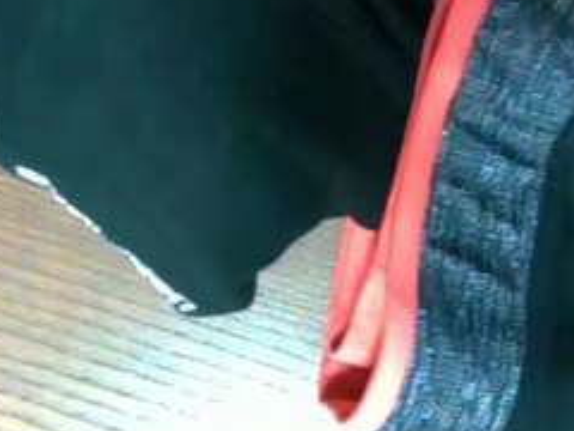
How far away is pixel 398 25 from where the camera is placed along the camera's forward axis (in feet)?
0.710

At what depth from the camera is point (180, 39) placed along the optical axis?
215 mm

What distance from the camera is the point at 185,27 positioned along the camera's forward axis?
0.704ft

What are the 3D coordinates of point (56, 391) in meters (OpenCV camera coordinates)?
(-0.077, 0.061, 0.282)

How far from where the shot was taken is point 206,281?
232 mm

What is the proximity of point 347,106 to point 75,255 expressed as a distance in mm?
115

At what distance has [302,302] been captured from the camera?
27.4 cm

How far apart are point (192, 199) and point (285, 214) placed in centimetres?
2.6

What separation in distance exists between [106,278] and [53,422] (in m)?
0.053

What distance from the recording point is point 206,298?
0.774ft

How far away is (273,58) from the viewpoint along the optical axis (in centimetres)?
21.5

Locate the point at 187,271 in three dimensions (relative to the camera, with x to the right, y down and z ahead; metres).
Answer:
(-0.027, 0.016, 0.231)

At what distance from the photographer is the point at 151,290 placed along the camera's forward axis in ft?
0.914

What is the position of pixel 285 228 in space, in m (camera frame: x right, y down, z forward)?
(0.000, 0.004, 0.231)

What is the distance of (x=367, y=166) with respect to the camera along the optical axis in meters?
0.227
